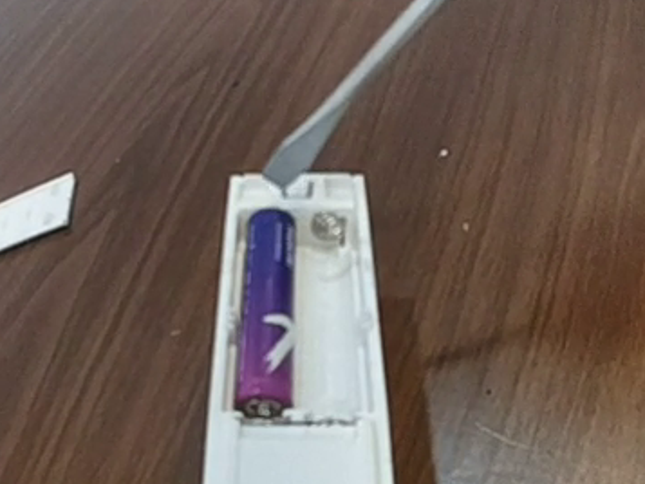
Q1. So how far away from us is the spot at pixel (x=530, y=410) in this picture? No need to be exact.
A1. 0.13 metres.

Q2. So how far away from us is the spot at pixel (x=29, y=335) in this picture? No need to be exact.
A2. 0.19 metres.

Q3. So how far away from us is the spot at pixel (x=327, y=351) in this picture? No need to be exact.
A3. 0.11 metres.

Q4. So how far away from us is the spot at pixel (x=472, y=6) in this picture? No need to be exact.
A4. 0.23 metres.

